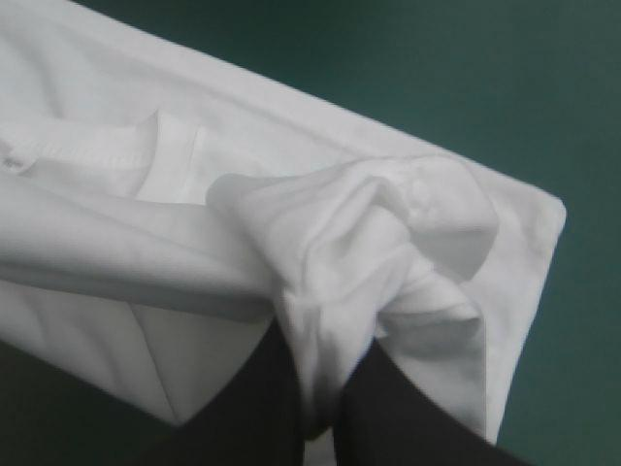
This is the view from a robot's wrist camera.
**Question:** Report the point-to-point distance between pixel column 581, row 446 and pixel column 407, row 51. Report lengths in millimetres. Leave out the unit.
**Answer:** 233

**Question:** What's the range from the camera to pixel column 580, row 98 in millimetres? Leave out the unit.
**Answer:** 291

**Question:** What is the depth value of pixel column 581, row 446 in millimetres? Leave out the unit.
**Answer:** 223

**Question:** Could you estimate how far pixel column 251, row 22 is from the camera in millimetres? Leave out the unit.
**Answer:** 312

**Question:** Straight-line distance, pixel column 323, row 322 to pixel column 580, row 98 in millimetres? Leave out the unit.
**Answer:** 266

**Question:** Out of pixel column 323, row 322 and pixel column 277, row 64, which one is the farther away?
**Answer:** pixel column 277, row 64

